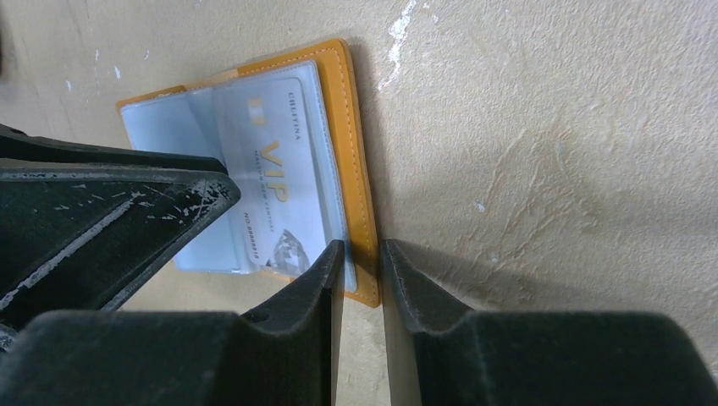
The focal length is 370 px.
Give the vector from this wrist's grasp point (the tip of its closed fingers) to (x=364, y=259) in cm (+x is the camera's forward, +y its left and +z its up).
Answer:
(0.0, -0.1, -0.5)

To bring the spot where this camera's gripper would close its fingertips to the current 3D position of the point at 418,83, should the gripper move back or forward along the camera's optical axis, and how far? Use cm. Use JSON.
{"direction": "back", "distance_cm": 2.8}

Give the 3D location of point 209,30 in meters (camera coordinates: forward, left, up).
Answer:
(0.165, 0.071, 0.081)

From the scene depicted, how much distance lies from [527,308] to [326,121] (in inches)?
3.89

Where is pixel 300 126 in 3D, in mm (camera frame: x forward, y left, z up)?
(142, 25, 32)

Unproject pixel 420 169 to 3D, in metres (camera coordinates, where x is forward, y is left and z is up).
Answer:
(0.132, -0.019, 0.014)

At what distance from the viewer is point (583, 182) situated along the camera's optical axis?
0.347ft

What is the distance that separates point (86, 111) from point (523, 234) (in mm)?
291

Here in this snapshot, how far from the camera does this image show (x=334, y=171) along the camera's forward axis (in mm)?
142

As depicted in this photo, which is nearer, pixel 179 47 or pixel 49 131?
pixel 179 47

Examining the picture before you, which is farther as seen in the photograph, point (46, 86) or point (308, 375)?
point (46, 86)

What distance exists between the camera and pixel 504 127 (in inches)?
4.43

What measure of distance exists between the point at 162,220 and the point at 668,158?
0.158m

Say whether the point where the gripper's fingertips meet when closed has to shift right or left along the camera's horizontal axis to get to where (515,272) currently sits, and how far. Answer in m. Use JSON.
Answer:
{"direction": "right", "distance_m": 0.053}

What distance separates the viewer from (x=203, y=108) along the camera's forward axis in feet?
0.543

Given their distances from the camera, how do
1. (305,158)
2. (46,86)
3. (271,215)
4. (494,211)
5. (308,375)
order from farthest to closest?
(46,86)
(271,215)
(305,158)
(494,211)
(308,375)

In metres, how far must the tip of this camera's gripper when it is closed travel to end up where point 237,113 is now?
0.077

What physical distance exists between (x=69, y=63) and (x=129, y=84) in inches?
2.81

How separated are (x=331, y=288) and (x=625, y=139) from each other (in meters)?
0.088

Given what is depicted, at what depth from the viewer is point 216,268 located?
0.650 ft

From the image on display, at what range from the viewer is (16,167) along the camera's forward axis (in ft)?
0.353

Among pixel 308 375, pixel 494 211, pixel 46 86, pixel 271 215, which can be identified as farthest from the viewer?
pixel 46 86

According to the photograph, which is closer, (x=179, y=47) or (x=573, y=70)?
(x=573, y=70)

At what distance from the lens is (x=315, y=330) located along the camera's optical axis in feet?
0.235

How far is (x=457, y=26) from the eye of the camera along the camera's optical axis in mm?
110

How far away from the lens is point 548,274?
120 mm

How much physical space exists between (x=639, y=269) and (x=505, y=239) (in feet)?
0.125
